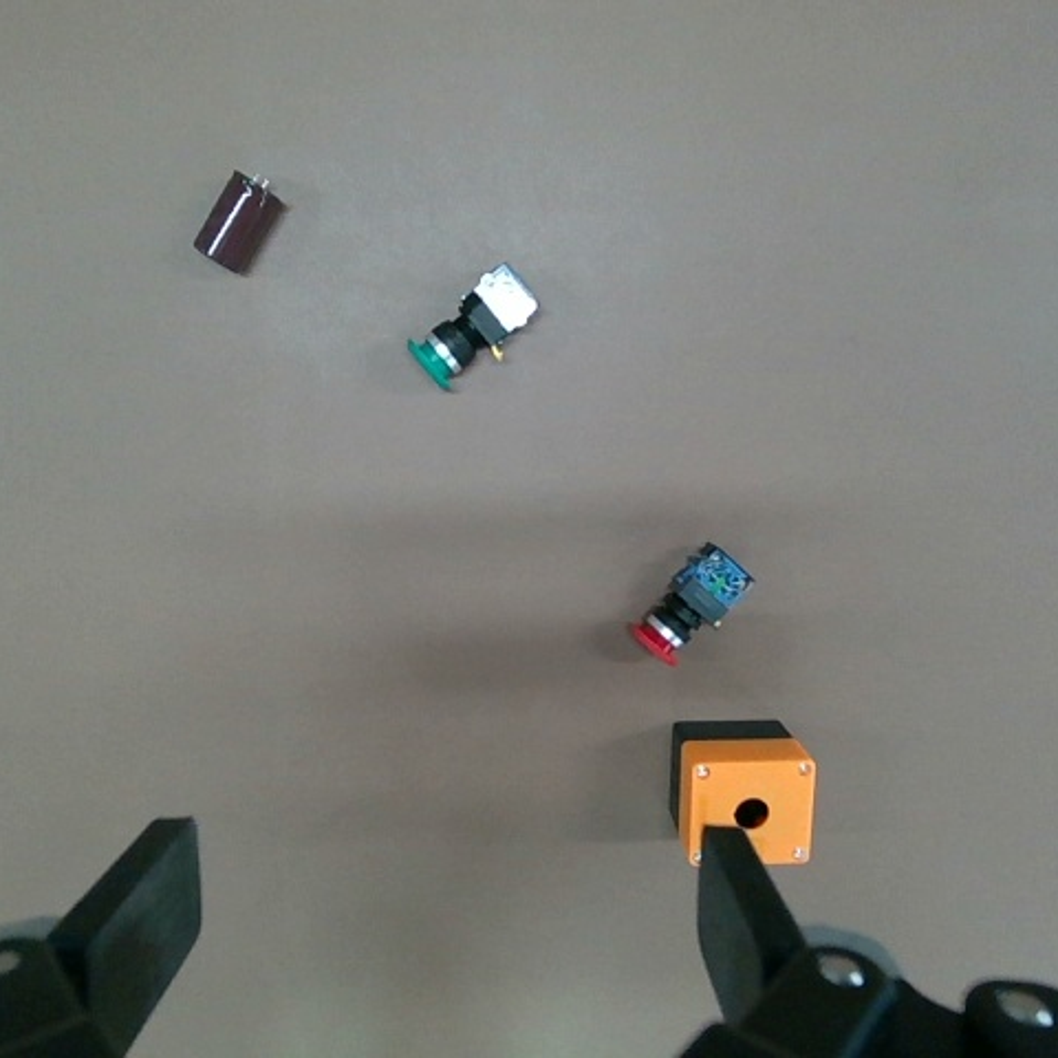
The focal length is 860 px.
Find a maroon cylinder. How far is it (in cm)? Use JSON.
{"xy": [245, 214], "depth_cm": 49.1}
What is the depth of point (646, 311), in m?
0.529
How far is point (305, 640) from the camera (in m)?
0.567
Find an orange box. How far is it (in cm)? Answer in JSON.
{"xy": [743, 776], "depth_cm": 52.6}
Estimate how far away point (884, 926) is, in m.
0.614
